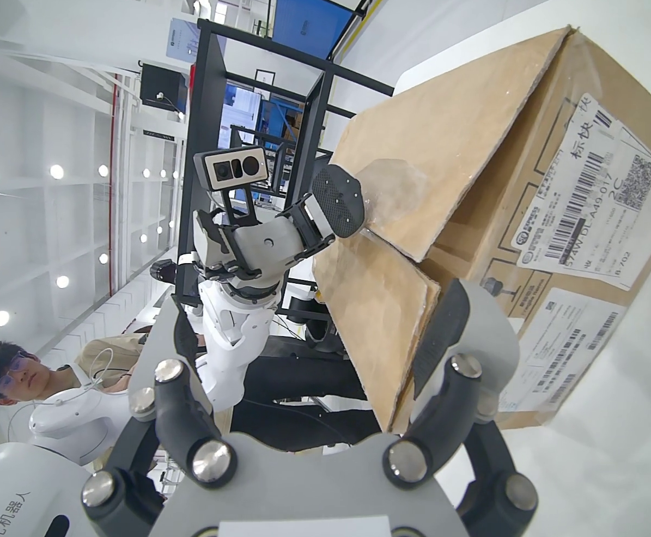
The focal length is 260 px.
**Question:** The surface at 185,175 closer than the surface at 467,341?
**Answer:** No

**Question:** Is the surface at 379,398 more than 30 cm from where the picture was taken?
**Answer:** No

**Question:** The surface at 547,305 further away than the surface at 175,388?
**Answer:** Yes

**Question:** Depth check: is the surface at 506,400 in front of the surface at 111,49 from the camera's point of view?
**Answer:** Yes

